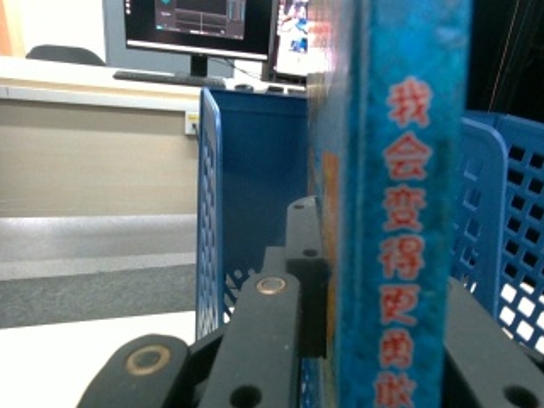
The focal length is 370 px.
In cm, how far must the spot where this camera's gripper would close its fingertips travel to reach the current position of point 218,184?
7.2

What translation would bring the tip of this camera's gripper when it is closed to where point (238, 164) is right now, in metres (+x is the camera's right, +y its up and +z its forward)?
(-0.041, 0.034, 0.144)

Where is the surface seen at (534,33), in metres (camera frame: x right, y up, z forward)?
(0.945, 0.615, 1.250)

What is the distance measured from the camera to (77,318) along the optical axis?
139.9 cm

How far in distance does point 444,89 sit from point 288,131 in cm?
21.6

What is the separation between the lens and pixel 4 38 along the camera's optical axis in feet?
8.45

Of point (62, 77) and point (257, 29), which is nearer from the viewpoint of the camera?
point (62, 77)

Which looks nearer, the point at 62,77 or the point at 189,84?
the point at 62,77

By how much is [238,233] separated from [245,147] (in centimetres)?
6.6

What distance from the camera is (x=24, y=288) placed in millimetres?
1518

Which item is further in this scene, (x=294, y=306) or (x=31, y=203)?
(x=31, y=203)

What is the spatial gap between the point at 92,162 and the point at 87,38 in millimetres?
1922

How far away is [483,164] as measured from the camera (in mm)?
222

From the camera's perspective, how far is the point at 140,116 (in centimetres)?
139.4

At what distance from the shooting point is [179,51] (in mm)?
1661

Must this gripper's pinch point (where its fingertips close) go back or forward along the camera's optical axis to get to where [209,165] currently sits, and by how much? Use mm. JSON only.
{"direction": "forward", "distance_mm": 83}

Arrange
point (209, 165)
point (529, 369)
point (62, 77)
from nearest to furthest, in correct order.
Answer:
1. point (529, 369)
2. point (209, 165)
3. point (62, 77)

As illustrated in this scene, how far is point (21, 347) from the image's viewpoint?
14.65 inches

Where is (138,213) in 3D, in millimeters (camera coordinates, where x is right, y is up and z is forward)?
(-552, -39, 1572)

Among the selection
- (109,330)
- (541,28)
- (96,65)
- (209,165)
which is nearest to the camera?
(209,165)

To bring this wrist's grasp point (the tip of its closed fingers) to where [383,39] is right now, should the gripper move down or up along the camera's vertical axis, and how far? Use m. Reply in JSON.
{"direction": "up", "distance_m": 0.025}

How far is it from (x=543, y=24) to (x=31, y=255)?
2.25 meters

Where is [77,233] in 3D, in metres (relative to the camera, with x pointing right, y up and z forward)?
(-0.965, -0.148, 1.892)

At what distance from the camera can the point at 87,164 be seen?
1424 millimetres

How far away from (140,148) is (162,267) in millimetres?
586

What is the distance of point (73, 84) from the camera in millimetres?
1329

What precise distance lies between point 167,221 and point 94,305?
25.97 inches
